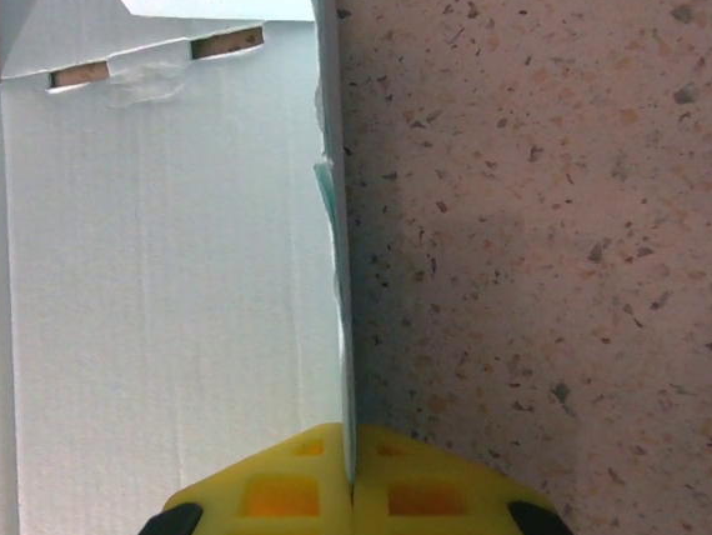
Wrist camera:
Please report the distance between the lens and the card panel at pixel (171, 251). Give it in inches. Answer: 4.9 inches
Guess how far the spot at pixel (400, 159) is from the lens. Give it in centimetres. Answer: 11.5 centimetres
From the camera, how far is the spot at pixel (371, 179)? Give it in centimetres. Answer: 11.6 centimetres
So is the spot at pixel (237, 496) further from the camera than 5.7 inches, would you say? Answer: no
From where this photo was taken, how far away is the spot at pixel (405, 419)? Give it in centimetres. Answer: 11.4 centimetres
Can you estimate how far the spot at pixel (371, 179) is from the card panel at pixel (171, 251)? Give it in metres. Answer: 0.055 metres
